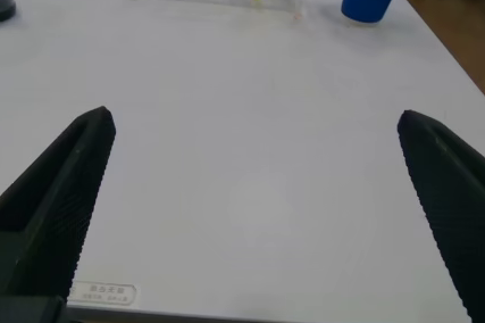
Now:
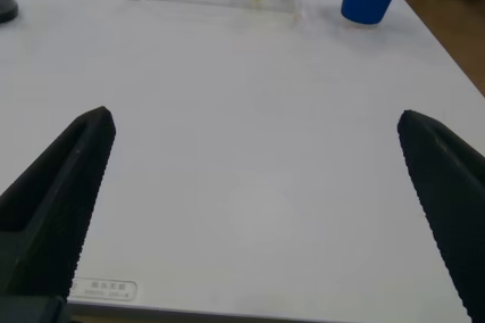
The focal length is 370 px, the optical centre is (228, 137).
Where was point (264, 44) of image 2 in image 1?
[263, 43]
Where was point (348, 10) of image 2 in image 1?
[348, 9]
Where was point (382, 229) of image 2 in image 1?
[383, 230]
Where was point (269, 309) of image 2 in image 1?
[270, 313]
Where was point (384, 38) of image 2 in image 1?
[384, 36]
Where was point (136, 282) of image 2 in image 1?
[135, 286]
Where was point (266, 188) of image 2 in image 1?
[266, 189]
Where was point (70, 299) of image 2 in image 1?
[70, 302]
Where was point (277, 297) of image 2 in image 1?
[278, 300]
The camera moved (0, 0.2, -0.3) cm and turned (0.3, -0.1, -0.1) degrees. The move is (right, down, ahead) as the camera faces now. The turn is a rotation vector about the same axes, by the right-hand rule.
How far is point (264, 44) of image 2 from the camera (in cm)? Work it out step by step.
Match in image 1: (263, 43)
Lens distortion: small
Without the rotation = (263, 43) rotated by (-0.3, 0.1, 0.1) degrees = (264, 45)
Parallax in y = 45 - 44 = 1 px, too small to triangulate
Depth ~ 45.3 cm
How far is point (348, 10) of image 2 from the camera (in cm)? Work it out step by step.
Match in image 1: (348, 9)
Lens distortion: small
Without the rotation = (348, 9) rotated by (-0.3, 0.1, 0.1) degrees = (349, 11)
Parallax in x = 349 - 348 = 1 px, too small to triangulate
Depth ~ 51.1 cm
